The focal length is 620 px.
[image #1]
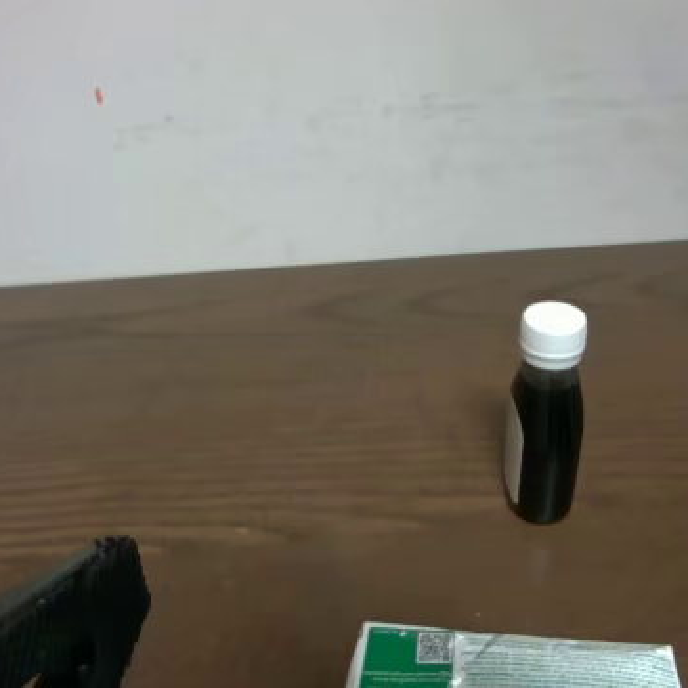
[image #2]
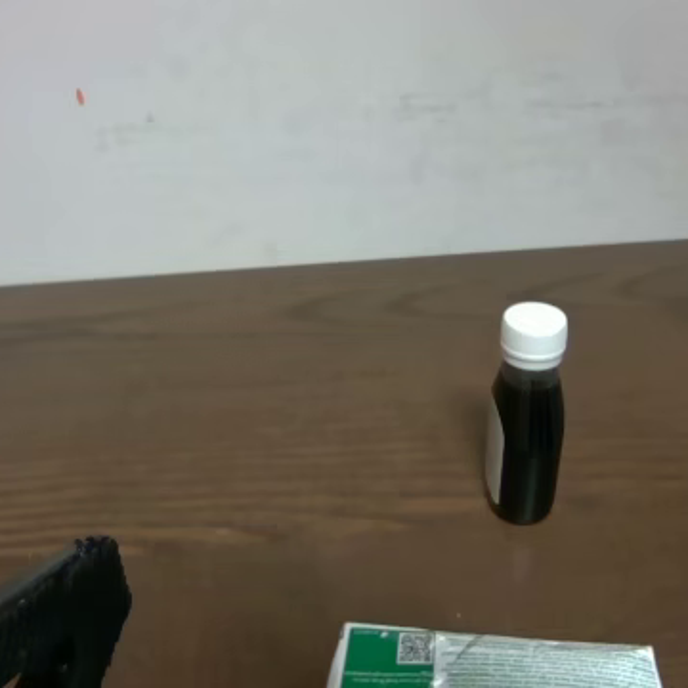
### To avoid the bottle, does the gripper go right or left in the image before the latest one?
left

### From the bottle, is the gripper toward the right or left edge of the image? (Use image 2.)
left

